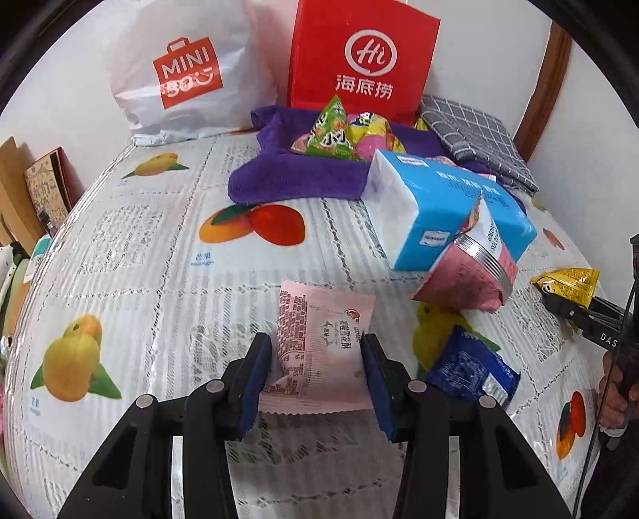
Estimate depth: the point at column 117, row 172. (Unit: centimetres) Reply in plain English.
The distance from the camera to the point at column 117, row 172 is 22.4 centimetres.

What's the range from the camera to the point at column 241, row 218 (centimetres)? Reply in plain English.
The point at column 241, row 218 sits 18.6 centimetres from the camera.

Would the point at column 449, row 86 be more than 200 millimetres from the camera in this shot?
yes

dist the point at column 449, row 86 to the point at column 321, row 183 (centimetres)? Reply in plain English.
The point at column 449, row 86 and the point at column 321, row 183 sit about 50.6 centimetres from each other.

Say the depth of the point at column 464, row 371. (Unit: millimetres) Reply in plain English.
The point at column 464, row 371 is at a depth of 110 millimetres.

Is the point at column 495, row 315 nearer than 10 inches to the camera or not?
yes

